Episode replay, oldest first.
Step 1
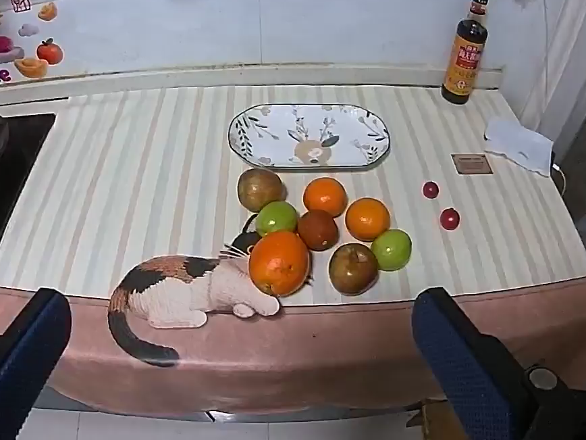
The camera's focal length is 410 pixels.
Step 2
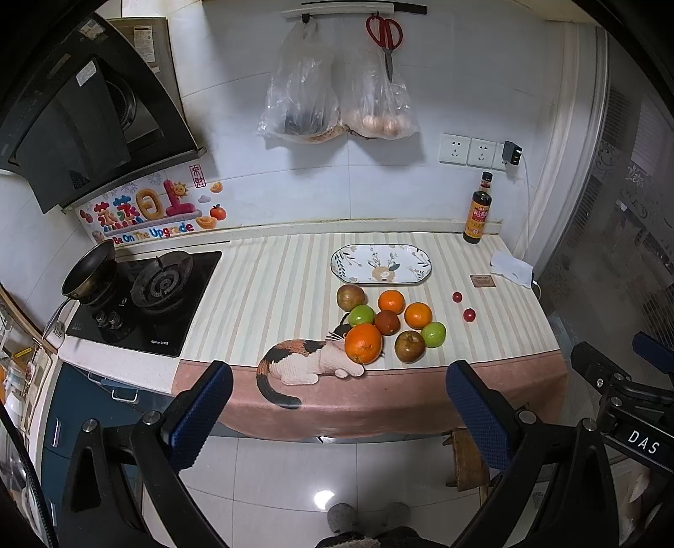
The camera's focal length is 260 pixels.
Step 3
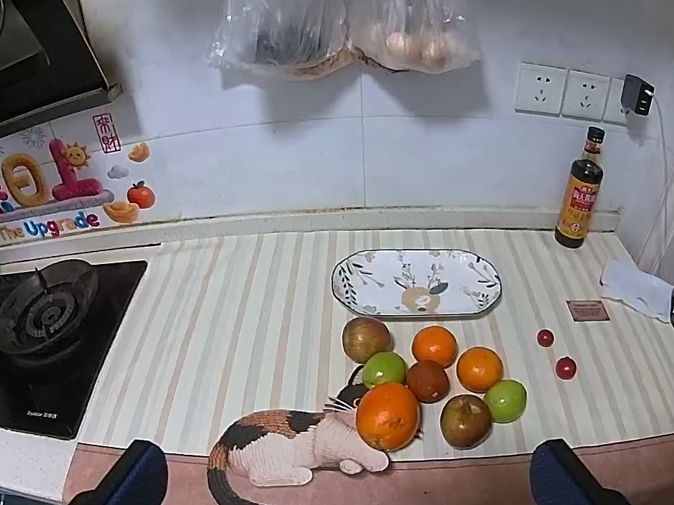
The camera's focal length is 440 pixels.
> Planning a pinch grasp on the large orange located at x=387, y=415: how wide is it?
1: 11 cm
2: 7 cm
2
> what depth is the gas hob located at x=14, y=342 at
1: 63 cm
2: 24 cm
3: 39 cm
1
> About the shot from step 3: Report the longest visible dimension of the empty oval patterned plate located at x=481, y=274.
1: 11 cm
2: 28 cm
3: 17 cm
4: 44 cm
2
